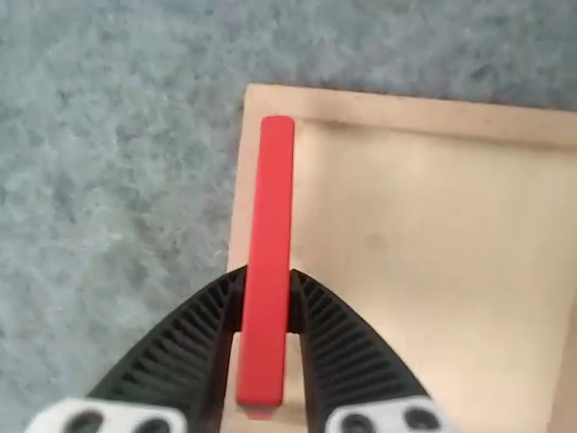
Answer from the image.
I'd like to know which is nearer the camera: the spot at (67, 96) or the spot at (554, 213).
spot at (554, 213)

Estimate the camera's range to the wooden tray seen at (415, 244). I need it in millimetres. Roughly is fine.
136

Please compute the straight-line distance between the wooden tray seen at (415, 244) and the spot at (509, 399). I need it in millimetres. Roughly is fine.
58

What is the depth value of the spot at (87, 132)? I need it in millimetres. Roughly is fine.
153

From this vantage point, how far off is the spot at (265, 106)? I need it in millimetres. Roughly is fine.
139

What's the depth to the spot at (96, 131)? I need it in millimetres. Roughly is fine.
153

